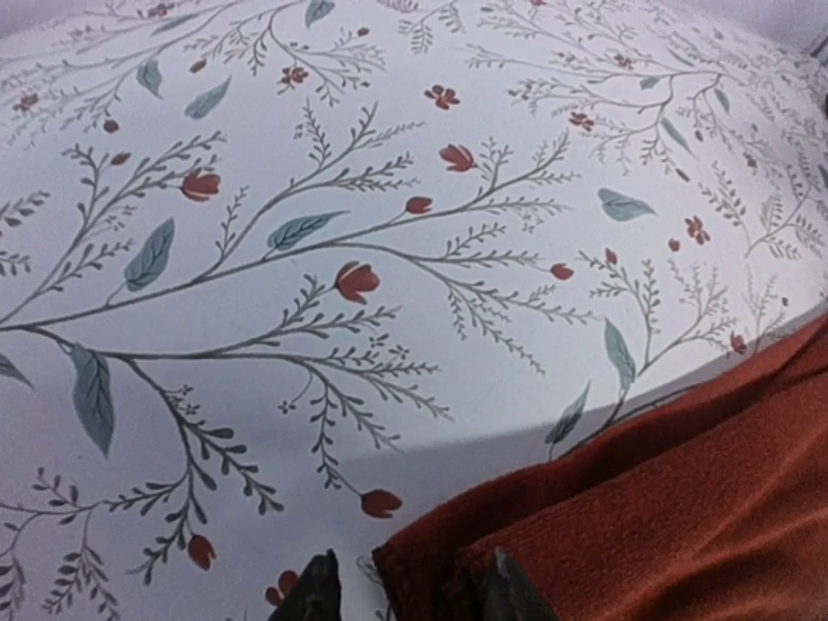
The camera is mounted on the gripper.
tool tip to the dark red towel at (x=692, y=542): 3in
